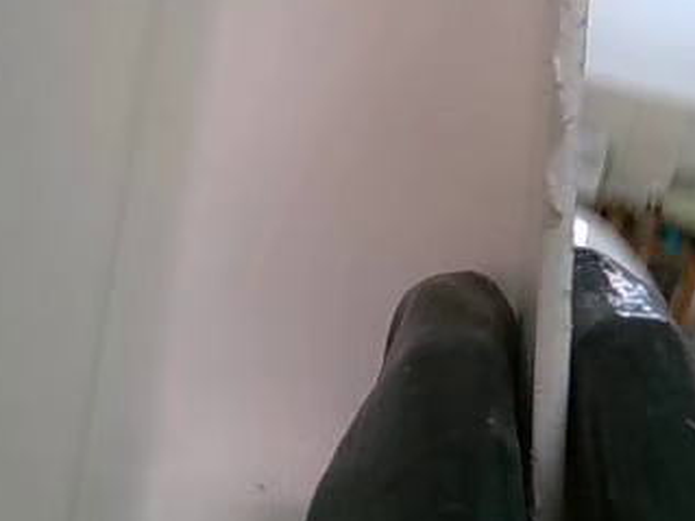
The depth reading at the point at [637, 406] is 61 mm.
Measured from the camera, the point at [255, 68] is 140 mm away.
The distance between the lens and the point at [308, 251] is 130 mm.
